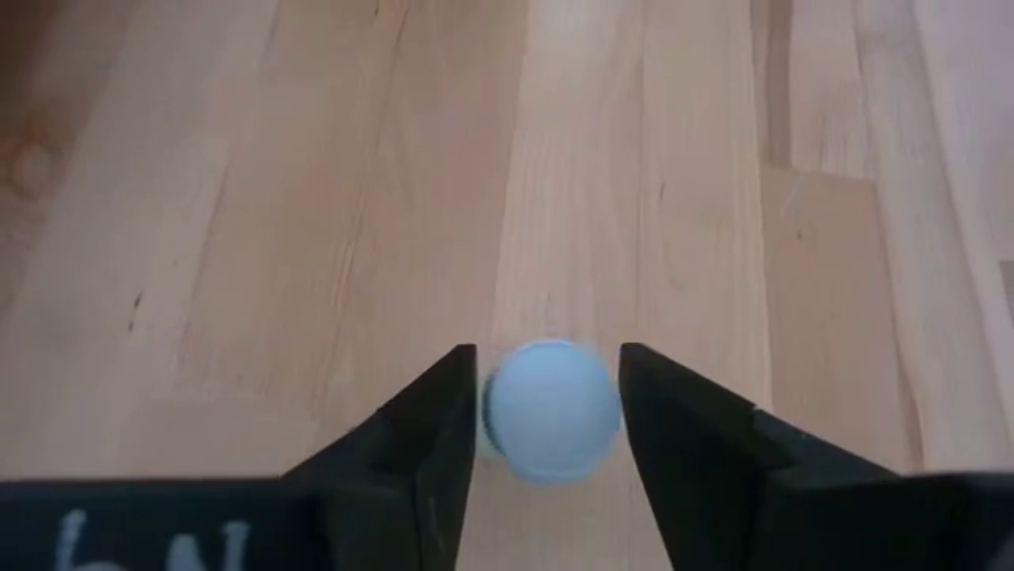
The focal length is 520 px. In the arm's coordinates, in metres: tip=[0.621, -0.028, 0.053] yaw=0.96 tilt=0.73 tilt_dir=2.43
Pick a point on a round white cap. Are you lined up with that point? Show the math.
Round white cap: at (550, 411)
Spot straight below the gripper: (555, 371)
Error right in the picture ≈ -0.004 m
Error up in the picture ≈ -0.010 m
Picture right, in the arm's axes = (cos(yaw), sin(yaw)) = (cos(0.96), sin(0.96)) = (0.574, 0.819)
Picture up, in the arm's axes = (-sin(yaw), cos(yaw)) = (-0.819, 0.574)
Move = error right × picture right + error up × picture up = -0.004 × (0.574, 0.819) + (-0.010) × (-0.819, 0.574) = (0.006, -0.009) m
Goal = tip + move = (0.621, -0.028) + (0.006, -0.009) = (0.627, -0.037) m
Distance to move = √(0.006² + (-0.009)²) = 0.011 m
Lined up (within 0.02 m)? 0.011 < 0.02, so yes
